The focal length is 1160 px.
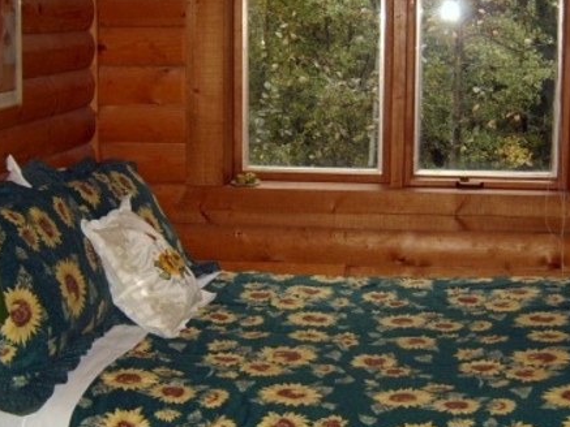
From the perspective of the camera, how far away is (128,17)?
15.0ft

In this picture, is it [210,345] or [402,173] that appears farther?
[402,173]

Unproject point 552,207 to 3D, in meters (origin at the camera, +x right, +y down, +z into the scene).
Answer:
(1.03, -0.02, 4.50)

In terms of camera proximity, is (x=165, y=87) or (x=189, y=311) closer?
(x=189, y=311)

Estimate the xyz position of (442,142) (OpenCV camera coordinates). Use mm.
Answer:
(635, -286, 4683)

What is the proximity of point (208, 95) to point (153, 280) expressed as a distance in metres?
1.40

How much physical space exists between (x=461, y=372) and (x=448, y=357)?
0.14 m

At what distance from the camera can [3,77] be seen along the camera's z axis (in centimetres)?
359

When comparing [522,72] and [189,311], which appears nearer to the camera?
[189,311]

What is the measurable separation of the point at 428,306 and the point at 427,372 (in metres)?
0.67

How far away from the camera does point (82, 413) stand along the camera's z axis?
9.05ft

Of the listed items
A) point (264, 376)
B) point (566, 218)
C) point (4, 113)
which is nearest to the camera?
point (264, 376)

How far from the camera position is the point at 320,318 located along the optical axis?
3561 mm

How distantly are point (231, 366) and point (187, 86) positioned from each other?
1806 mm

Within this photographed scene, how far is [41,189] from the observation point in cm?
330

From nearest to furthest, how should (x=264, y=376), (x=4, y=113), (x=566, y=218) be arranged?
1. (x=264, y=376)
2. (x=4, y=113)
3. (x=566, y=218)

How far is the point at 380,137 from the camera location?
4.68 metres

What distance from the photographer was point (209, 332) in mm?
3373

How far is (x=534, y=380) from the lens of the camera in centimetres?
295

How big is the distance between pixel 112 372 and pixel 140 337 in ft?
1.07

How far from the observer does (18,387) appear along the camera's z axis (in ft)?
9.08

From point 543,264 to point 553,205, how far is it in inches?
9.3

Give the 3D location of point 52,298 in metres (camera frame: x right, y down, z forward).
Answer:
(-0.60, 0.22, 2.97)
